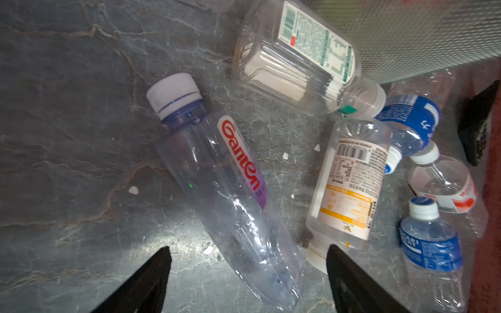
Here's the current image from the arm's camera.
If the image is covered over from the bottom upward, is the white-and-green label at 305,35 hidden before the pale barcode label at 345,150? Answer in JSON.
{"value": "no"}
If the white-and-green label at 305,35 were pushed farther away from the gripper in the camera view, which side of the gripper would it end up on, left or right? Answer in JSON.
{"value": "right"}
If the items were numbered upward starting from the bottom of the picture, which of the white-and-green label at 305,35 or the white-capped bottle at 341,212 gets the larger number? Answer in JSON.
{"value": "the white-and-green label"}
